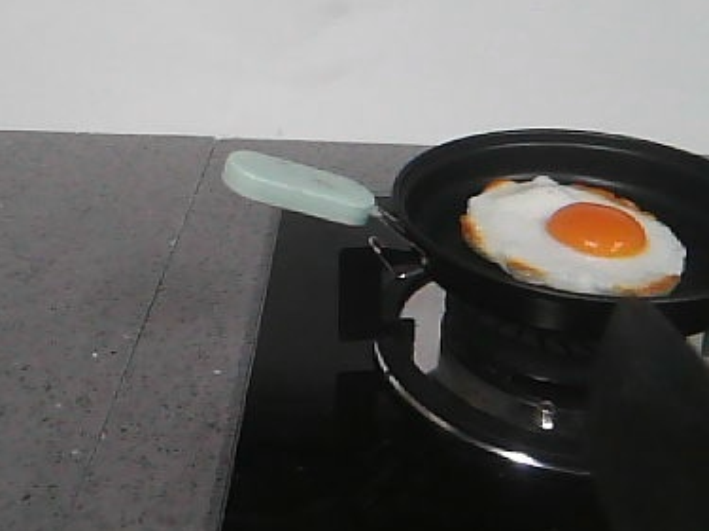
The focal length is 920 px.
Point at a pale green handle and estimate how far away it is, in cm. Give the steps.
Pixel: (263, 178)
Edges: (226, 167), (373, 209)
Size in the image = sqrt((373 - 226)**2 + (209 - 167)**2) = 153 px
Physical size ~ 6.4 cm
Distance = focal length * physical size / size in the image = 920 * 6.4 / 153 = 38.5 cm
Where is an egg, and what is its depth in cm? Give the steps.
Pixel: (579, 239)
Edges: (466, 213), (682, 261)
Size in the image = sqrt((682 - 466)**2 + (261 - 213)**2) = 221 px
Physical size ~ 9.4 cm
Distance = focal length * physical size / size in the image = 920 * 9.4 / 221 = 39.1 cm
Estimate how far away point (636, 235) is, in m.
0.409
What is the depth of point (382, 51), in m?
0.680
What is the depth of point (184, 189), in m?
0.631
